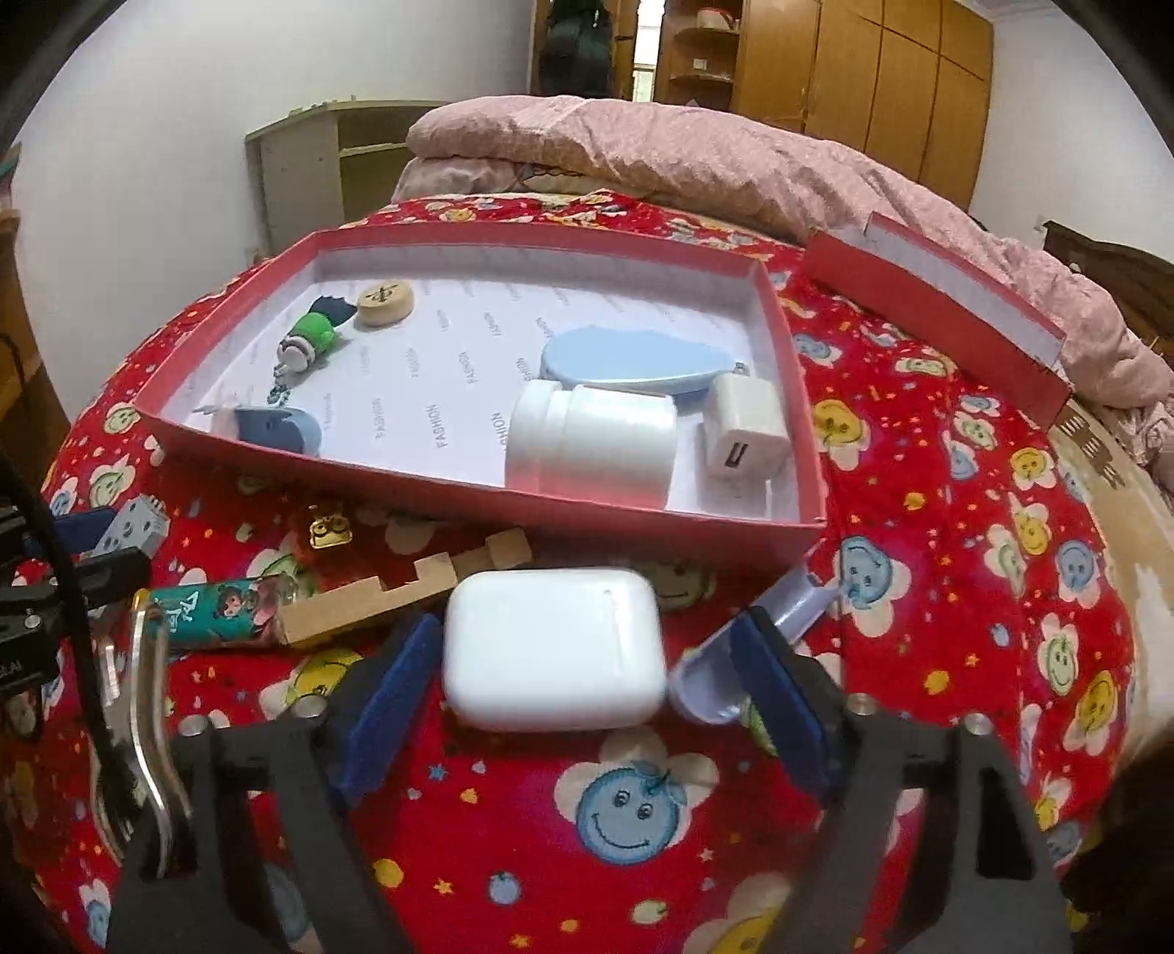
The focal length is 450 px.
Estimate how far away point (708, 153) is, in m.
0.543
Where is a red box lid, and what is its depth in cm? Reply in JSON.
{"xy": [932, 301], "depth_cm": 26.0}
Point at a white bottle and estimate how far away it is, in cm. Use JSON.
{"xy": [591, 448], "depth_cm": 11.3}
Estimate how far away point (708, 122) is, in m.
0.566
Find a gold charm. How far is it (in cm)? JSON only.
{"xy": [331, 529], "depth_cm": 12.1}
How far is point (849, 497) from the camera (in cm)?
15.6
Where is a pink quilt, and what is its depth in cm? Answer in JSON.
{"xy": [661, 155], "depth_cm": 55.2}
